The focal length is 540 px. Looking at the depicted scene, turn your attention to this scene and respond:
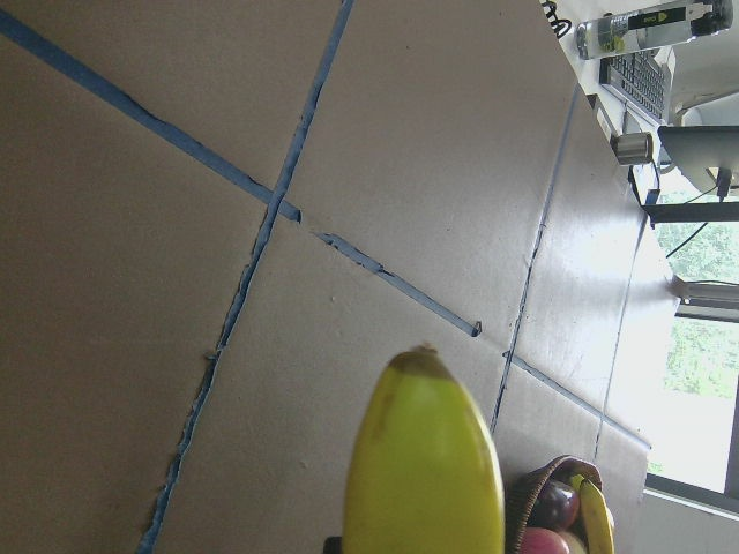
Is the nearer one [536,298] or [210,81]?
[210,81]

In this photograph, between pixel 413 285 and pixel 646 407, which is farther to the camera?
pixel 646 407

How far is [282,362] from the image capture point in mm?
380

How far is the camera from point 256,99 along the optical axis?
347 millimetres

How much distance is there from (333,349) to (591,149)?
58.6 cm

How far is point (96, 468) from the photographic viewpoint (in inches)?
11.32

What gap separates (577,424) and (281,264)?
2.152ft

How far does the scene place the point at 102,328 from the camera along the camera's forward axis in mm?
285

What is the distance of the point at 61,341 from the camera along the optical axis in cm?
27.0

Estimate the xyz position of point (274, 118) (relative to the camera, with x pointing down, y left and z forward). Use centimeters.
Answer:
(-10.8, 6.4, 35.9)

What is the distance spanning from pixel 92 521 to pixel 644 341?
3.602 ft

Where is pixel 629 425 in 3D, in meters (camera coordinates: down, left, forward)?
(0.292, -0.522, 1.077)

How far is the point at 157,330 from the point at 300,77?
19.6 centimetres

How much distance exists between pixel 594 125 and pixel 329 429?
2.092 ft

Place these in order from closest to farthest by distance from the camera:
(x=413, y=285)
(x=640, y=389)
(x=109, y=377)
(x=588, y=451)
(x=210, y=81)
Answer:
(x=109, y=377)
(x=210, y=81)
(x=413, y=285)
(x=588, y=451)
(x=640, y=389)

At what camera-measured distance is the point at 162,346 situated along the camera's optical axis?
1.022 ft

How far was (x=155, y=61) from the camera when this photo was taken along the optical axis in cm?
29.5

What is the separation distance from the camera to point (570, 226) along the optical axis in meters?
0.765

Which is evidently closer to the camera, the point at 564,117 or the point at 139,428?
the point at 139,428

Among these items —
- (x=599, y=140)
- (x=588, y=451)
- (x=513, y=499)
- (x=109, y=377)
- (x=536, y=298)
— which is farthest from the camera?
(x=588, y=451)

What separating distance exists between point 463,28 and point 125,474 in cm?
47.5

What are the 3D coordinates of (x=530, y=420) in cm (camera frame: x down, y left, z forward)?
(18.6, -21.2, 70.9)

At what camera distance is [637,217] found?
1017mm
